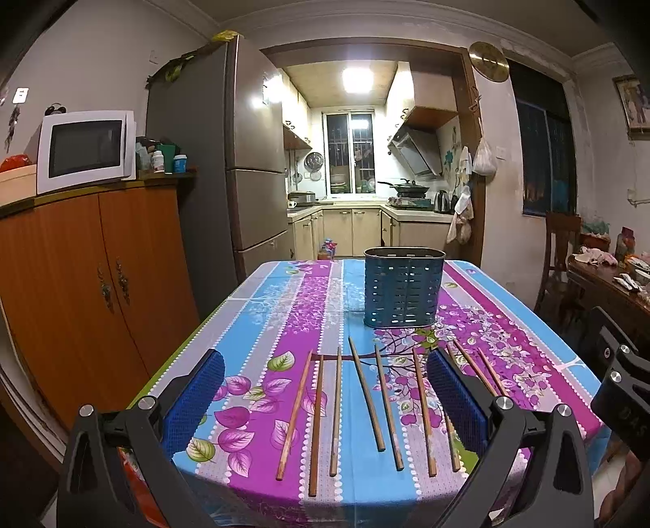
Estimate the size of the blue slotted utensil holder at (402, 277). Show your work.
Real size ≈ 15.9 cm
Edge pixels: (404, 327), (405, 247)
Apparent size = √((405 - 404)² + (327 - 247)²) = 80 px
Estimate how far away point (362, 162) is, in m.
3.566
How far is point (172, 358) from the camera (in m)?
0.388
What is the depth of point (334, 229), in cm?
337.2
